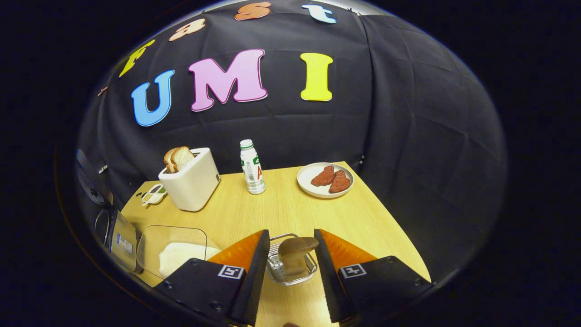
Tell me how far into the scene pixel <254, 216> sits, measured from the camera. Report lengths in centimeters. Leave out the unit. 38.5
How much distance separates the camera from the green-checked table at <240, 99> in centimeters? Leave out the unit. Not in frame.
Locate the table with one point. <281, 209>
